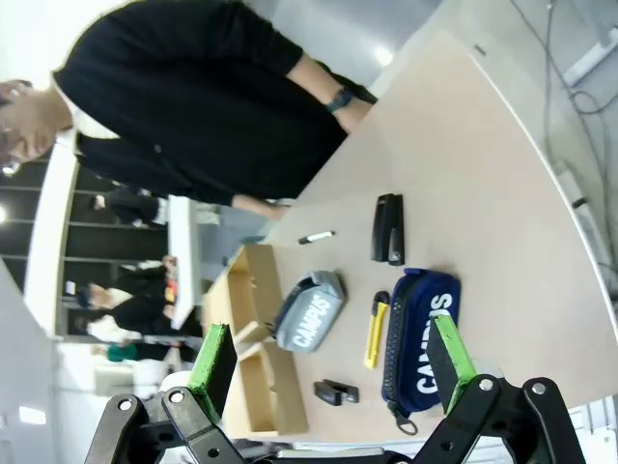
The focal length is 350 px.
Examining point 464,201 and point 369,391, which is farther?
point 369,391

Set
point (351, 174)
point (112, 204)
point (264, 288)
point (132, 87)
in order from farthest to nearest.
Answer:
point (112, 204) > point (264, 288) > point (351, 174) > point (132, 87)

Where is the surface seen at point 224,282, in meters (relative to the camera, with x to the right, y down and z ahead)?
(-0.270, 0.139, 1.103)

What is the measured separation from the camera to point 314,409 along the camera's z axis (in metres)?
0.77

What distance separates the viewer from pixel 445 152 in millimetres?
507

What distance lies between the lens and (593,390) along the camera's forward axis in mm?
283

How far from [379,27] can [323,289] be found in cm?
207.2

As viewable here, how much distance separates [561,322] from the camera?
335mm

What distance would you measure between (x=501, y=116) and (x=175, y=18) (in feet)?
1.86

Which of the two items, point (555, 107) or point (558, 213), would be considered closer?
point (558, 213)

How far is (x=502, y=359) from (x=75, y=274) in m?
6.13

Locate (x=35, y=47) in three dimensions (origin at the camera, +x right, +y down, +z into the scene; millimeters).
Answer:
(-2983, -2086, 2576)

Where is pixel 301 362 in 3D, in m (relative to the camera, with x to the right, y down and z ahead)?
(-0.017, 0.301, 0.832)

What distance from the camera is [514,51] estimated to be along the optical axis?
123.5 cm

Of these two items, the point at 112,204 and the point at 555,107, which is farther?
the point at 112,204

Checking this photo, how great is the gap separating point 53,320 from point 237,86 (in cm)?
546.9

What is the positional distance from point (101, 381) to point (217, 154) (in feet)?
17.89

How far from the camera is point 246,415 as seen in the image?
90.3 centimetres

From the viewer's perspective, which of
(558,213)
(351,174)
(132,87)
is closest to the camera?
(558,213)

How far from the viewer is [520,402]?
0.08 m

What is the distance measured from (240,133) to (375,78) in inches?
65.35

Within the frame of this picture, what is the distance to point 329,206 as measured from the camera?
77.2 centimetres

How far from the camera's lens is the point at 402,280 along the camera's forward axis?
0.48m
